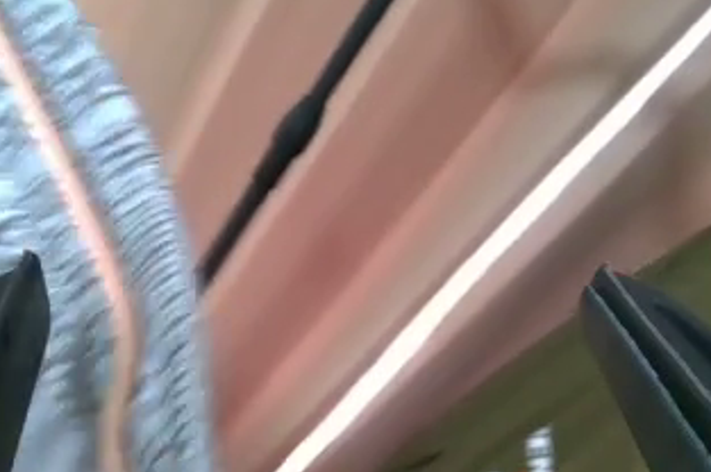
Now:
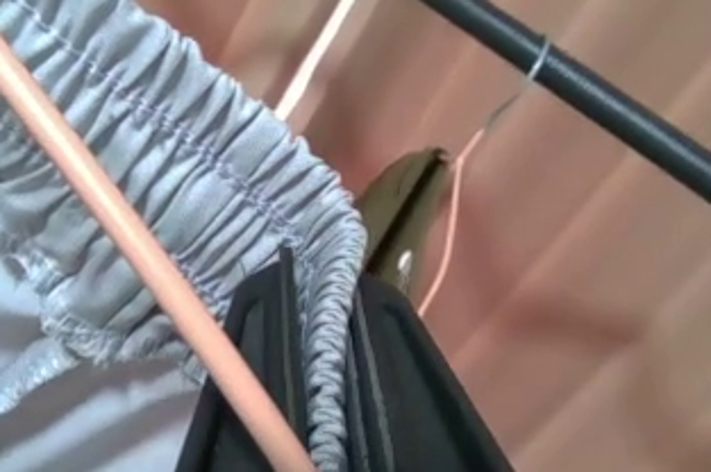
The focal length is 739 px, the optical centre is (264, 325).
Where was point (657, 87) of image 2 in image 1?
out of view
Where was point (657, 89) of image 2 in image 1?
out of view
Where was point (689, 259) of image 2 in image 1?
out of view
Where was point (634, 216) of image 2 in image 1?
out of view
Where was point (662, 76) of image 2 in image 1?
out of view
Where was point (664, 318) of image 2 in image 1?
out of view
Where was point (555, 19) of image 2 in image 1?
out of view
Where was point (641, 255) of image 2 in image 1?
out of view
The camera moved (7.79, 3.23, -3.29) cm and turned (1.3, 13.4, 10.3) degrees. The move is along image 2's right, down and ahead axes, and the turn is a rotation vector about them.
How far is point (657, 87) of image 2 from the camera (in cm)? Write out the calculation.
Same point in image 1: out of view, so can't triangulate
Estimated depth ≈ 49.7 cm
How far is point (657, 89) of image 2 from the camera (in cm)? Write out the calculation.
Same point in image 1: out of view, so can't triangulate
Estimated depth ≈ 49.8 cm
